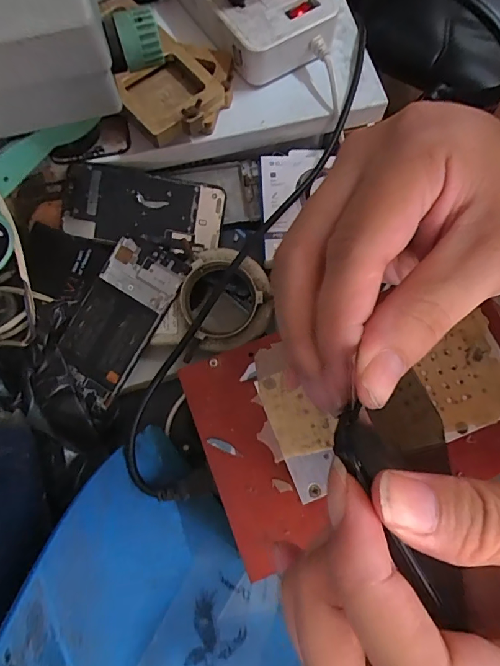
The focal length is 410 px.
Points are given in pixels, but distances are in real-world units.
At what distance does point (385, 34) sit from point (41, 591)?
3.717 ft

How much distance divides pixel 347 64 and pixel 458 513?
43.7 cm

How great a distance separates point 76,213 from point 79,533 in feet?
0.892

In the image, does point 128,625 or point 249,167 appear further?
point 249,167

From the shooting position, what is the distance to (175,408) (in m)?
0.389

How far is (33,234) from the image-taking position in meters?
0.380

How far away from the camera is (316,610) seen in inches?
4.66

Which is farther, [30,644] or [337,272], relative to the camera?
[30,644]

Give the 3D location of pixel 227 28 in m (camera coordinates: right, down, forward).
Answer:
(-0.021, -0.288, 0.393)

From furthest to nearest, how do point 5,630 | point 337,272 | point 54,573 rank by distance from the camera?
point 54,573 > point 5,630 > point 337,272

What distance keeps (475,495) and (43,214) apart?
41.0 centimetres

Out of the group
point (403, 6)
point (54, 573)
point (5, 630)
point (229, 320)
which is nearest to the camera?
point (5, 630)

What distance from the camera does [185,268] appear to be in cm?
36.9

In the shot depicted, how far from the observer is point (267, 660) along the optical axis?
1.012 ft

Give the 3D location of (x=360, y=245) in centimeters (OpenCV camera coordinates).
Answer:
(3.5, -2.8, 13.3)

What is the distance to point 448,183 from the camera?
0.138 metres

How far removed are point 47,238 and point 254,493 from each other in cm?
29.1

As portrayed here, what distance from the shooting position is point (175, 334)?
37.3cm

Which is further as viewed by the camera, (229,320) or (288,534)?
(229,320)

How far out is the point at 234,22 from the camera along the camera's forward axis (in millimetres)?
383

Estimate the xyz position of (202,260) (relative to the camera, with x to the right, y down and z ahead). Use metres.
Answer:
(-0.042, -0.064, 0.365)

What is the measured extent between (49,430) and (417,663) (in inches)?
12.77

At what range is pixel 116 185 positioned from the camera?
1.270 ft
